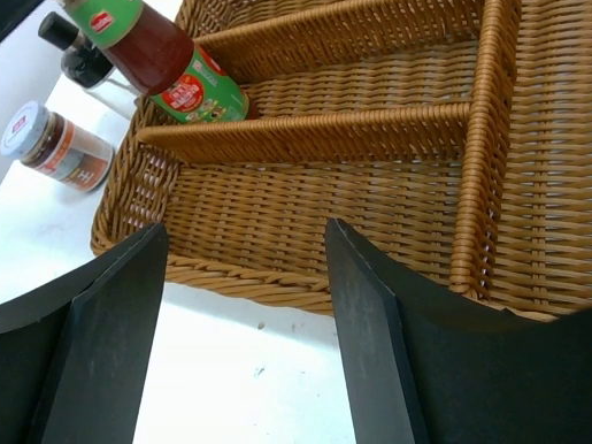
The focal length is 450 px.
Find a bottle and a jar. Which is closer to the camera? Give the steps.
Bottle: at (158, 58), depth ≈ 29.3 cm
Jar: at (50, 145), depth ≈ 43.4 cm
Compare the depths: 29.3 < 43.4
Answer: bottle
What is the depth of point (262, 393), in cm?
27.2
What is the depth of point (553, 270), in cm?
20.5
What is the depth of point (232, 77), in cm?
39.9
